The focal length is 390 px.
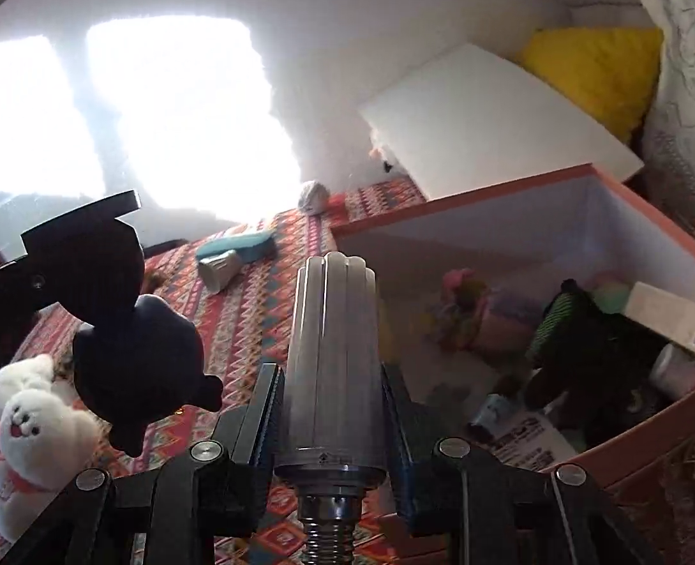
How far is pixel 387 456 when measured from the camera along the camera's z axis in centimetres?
9.4

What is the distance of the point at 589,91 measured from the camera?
51.4 centimetres

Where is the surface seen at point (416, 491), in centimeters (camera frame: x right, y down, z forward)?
(1.4, 4.2, 7.1)

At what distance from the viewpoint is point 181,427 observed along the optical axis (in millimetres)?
419

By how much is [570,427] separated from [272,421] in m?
0.28

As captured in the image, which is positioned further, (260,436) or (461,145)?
(461,145)

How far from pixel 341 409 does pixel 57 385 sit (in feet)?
1.69

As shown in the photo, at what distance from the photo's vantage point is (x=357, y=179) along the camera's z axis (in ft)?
3.00

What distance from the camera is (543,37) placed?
2.121 feet

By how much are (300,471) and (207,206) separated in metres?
0.92

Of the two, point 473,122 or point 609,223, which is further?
point 473,122

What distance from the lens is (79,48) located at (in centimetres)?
63.6

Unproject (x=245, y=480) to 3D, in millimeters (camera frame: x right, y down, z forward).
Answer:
(-21, 42, 73)

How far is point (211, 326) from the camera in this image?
22.50 inches

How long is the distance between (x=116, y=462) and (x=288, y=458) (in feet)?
1.44

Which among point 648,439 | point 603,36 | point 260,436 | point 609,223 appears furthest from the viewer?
point 603,36

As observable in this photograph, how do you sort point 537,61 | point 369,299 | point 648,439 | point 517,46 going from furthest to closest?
point 517,46 > point 537,61 > point 648,439 > point 369,299

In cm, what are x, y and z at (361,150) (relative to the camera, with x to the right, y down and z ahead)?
(3.4, -30.6, 87.6)

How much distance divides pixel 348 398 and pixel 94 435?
462 millimetres

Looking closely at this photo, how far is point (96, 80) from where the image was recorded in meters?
0.69

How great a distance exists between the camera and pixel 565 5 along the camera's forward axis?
0.68 m

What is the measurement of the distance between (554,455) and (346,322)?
25.3 cm

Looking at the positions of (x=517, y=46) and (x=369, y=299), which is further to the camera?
(x=517, y=46)
